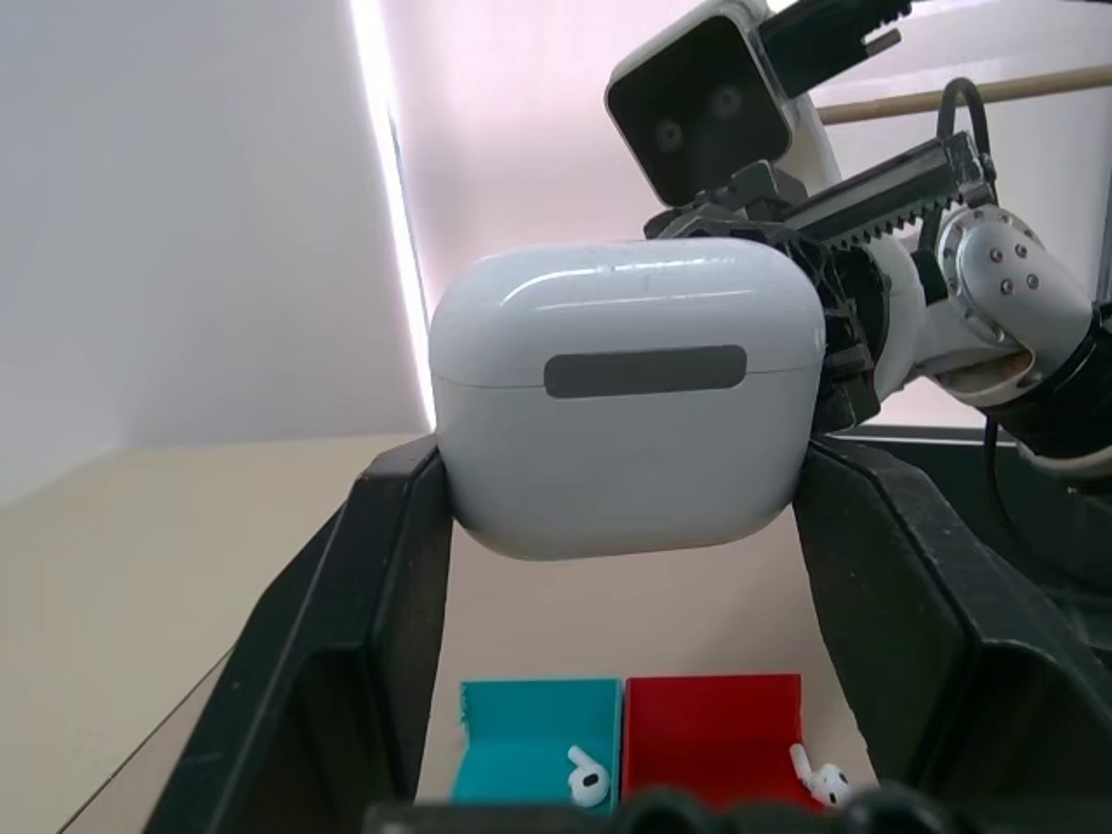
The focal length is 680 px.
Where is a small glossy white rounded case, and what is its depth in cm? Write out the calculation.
Position in the image: (622, 386)
Opposite edges: (436, 412), (818, 382)
Span in pixels = √((818 - 436)² + (412 - 382)²) = 383 px
Actual span ≈ 4.9 cm
Depth = focal length · actual span / span in pixels = 680 · 4.9 / 383 = 8.7 cm
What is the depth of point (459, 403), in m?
0.09
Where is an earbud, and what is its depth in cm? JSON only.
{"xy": [588, 782], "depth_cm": 26.5}
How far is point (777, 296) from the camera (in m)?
0.08
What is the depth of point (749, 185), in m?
0.17
